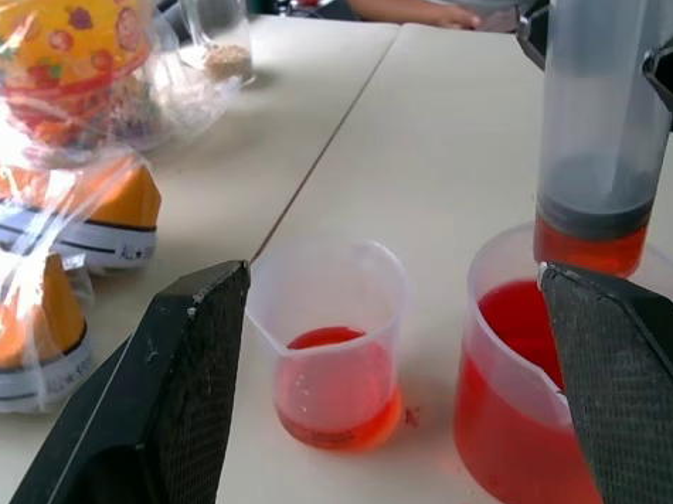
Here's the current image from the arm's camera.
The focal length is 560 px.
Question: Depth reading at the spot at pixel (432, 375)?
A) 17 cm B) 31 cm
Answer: B)

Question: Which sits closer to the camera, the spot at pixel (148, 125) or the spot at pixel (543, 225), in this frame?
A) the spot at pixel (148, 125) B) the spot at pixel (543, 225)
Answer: B)

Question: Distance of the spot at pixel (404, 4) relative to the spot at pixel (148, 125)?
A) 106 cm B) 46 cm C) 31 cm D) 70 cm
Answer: D)

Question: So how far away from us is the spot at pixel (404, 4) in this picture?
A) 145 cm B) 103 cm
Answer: B)

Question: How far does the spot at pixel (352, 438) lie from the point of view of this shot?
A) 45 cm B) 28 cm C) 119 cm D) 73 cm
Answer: B)

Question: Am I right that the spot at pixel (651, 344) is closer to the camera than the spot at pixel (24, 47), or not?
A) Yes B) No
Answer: A)

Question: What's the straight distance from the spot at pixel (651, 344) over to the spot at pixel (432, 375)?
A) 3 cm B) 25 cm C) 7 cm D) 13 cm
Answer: B)

